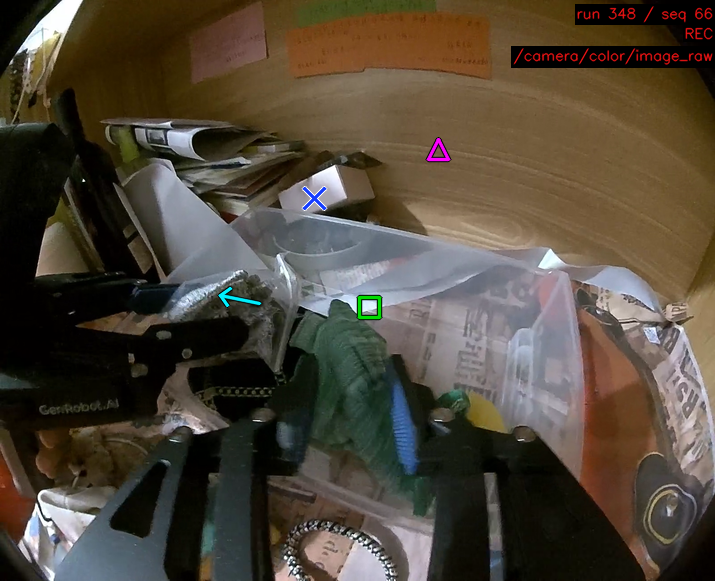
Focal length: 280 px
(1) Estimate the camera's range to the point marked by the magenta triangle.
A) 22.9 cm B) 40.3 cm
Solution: A
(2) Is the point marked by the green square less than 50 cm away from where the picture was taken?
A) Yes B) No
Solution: A
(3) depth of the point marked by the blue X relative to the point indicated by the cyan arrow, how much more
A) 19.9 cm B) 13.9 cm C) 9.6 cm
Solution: C
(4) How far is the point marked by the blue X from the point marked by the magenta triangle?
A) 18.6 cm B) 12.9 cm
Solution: B
